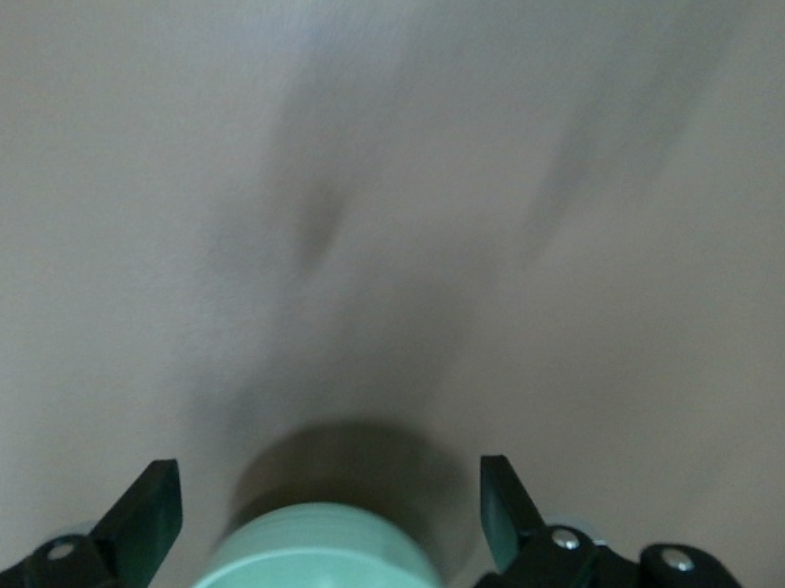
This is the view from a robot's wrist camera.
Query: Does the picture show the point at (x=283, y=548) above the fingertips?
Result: no
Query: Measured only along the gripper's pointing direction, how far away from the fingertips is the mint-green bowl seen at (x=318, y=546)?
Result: 1.7 inches
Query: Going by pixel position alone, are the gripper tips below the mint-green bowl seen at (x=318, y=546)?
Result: no
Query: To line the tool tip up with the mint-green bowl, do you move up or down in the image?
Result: down
